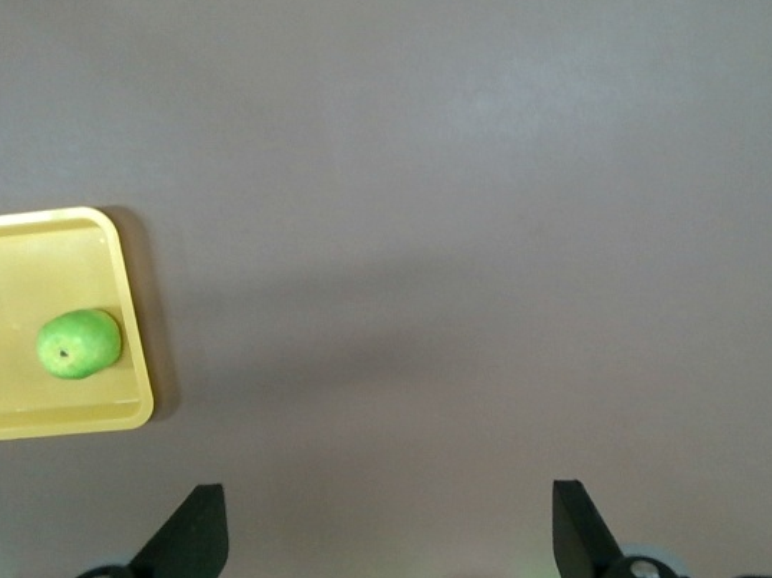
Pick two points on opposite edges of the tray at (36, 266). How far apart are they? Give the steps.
Real span ≈ 26.7 cm
Opposite edges: (41, 212), (60, 433)
Span in pixels = √((60 - 41)² + (433 - 212)²) = 222 px
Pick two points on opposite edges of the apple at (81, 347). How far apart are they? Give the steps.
Real span ≈ 7.2 cm
Opposite edges: (65, 315), (94, 374)
Span in pixels = √((94 - 65)² + (374 - 315)²) = 66 px
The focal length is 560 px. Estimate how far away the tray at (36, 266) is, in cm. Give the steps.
Depth = focal length × real span / span in pixels = 560 × 26.7 / 222 = 67.4 cm
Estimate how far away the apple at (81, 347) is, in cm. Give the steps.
Depth = focal length × real span / span in pixels = 560 × 7.2 / 66 = 61.1 cm
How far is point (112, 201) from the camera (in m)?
0.629
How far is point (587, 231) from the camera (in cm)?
61.0
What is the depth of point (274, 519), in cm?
70.7
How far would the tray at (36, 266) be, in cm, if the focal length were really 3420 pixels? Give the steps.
Depth = focal length × real span / span in pixels = 3420 × 26.7 / 222 = 411.3 cm
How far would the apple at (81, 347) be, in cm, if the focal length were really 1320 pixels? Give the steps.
Depth = focal length × real span / span in pixels = 1320 × 7.2 / 66 = 144.0 cm
